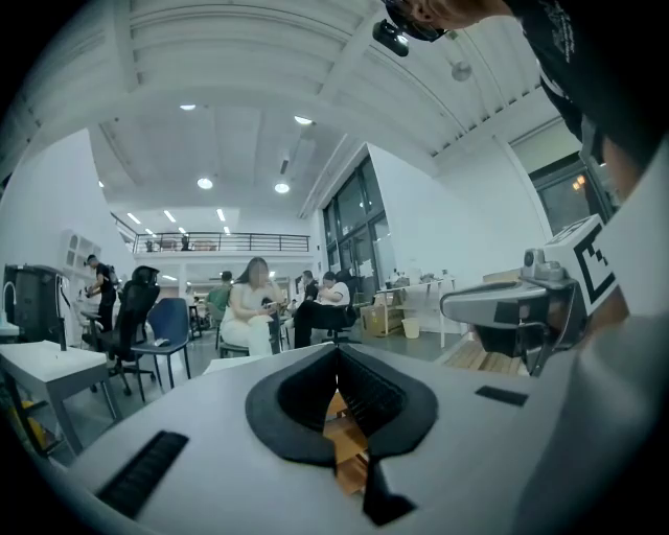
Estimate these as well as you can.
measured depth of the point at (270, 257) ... 5784 millimeters.
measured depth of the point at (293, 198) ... 5830 millimeters.
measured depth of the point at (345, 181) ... 4991 millimeters.
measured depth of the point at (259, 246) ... 5692 millimeters.
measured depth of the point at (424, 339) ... 1999 millimeters.
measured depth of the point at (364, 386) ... 73 millimeters.
